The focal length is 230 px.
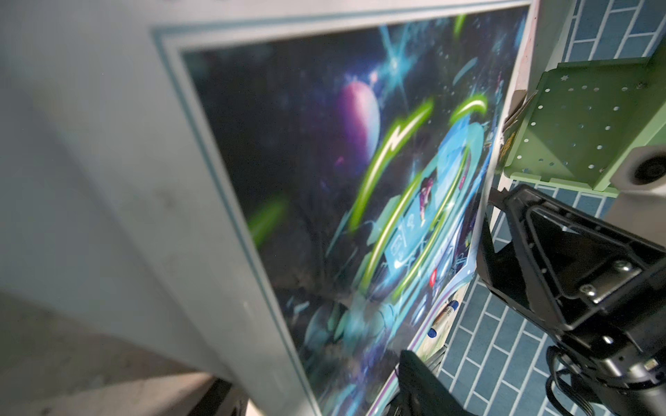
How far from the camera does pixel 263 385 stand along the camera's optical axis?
80 mm

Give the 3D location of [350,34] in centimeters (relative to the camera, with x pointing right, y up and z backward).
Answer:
(0.5, 3.8, -4.8)

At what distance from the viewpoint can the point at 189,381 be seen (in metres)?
0.075

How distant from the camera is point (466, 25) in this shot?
0.224 feet

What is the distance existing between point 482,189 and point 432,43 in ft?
0.367

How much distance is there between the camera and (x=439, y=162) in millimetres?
91

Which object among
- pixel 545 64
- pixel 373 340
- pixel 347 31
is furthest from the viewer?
pixel 545 64

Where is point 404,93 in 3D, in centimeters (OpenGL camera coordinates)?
(2.1, 3.4, -6.2)

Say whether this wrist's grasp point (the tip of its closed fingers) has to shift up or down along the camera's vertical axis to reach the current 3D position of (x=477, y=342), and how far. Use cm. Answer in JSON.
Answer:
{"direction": "down", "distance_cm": 35.9}

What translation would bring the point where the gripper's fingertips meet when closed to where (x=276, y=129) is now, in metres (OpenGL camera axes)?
(-0.009, 0.070, 0.047)

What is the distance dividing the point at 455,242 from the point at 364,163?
0.116m

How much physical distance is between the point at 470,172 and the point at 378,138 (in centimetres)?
8.6

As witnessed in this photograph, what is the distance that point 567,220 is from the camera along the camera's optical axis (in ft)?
0.442

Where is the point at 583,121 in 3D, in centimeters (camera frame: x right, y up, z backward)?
(38.7, 15.0, -34.8)

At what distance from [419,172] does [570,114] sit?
0.468 meters

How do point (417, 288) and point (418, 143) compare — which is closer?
point (418, 143)

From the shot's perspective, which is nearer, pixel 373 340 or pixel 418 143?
pixel 418 143

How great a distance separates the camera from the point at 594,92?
0.341 metres

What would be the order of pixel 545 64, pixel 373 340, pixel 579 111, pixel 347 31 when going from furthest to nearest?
pixel 545 64 → pixel 579 111 → pixel 373 340 → pixel 347 31

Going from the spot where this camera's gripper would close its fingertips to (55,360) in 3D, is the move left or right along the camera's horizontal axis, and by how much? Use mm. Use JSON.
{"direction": "left", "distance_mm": 57}

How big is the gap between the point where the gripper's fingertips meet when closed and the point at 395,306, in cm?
5.1

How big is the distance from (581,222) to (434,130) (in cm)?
13.4

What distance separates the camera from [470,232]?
6.44 inches

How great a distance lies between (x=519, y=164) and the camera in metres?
0.410

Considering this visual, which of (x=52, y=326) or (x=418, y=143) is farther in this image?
(x=418, y=143)

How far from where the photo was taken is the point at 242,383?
0.070 meters

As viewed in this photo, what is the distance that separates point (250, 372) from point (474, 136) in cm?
12.6
